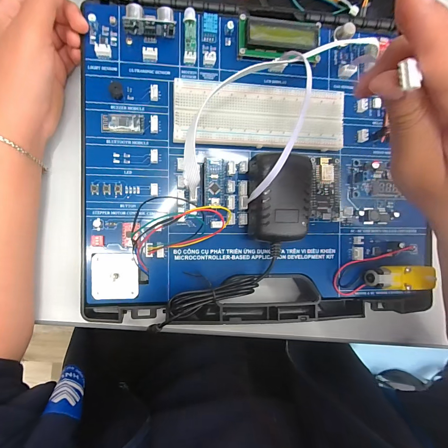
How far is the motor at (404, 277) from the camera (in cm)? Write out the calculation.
Edge pixels: (363, 278), (436, 278)
Actual size ≈ 7.3 cm
Size in the image = 436 - 363 = 73 px
Focal length ≈ 270 px
Distance from the camera = focal length * actual size / size in the image = 270 * 7.3 / 73 = 27.0 cm
